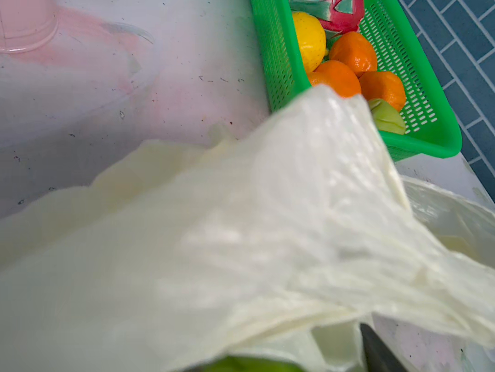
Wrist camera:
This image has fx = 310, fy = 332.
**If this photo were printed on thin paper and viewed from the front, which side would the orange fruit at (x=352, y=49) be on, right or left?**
right

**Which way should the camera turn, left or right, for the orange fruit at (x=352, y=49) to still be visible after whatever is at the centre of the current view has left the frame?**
right

